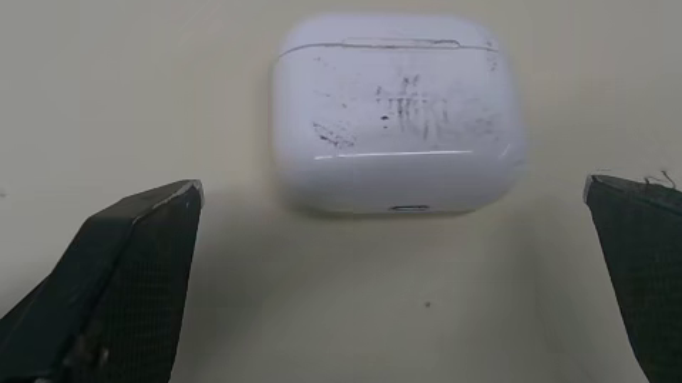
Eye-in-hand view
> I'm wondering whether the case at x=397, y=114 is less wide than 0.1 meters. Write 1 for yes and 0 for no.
1
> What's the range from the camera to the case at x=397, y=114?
0.100 meters
